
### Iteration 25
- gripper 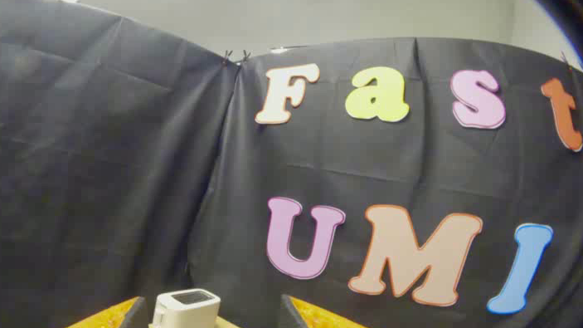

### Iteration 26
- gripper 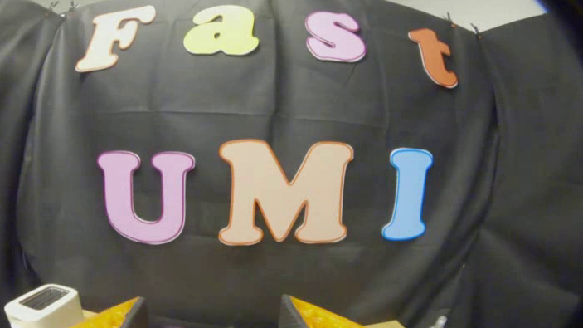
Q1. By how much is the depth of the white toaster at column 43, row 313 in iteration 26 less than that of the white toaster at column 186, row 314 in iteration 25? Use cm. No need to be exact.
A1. 33


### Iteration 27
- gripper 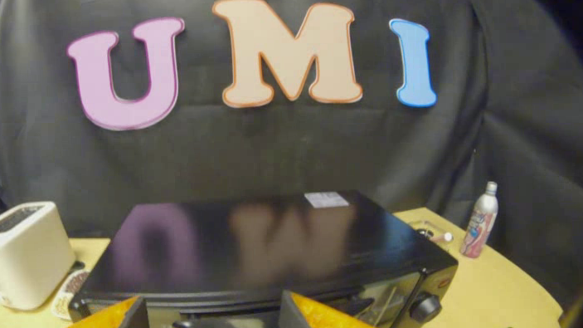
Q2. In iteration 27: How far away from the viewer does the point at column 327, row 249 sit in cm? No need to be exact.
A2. 23

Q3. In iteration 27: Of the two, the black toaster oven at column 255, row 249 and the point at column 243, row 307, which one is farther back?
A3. black toaster oven at column 255, row 249


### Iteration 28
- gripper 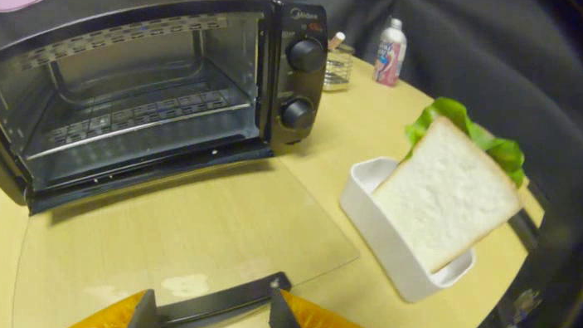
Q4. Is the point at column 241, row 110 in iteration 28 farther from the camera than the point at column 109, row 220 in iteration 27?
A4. No.

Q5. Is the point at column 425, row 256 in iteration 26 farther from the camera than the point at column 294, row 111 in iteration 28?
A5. Yes.


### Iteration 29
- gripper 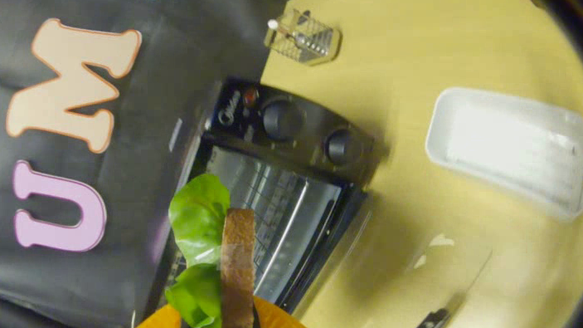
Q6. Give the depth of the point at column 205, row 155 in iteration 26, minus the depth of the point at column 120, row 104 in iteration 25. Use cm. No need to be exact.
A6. -20

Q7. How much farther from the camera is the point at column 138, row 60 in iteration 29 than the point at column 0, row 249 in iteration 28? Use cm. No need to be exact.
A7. 40

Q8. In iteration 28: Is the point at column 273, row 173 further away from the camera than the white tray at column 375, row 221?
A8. Yes.

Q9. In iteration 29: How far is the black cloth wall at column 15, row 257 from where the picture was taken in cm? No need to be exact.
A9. 46

